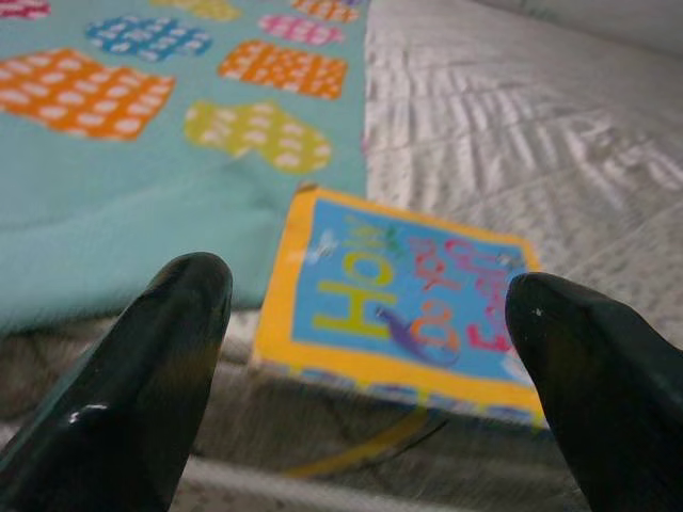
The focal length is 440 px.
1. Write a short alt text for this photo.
Gripper fingers around a colorful children's book on a bed-like surface
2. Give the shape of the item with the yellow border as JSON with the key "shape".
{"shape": "rectangular"}
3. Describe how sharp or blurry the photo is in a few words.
Somewhat blurry, soft focus overall
4. What's the depth of the book at [407, 305] in this frame? Roughly is fine. Write numbers in words.
Two hundred forty-three millimetres
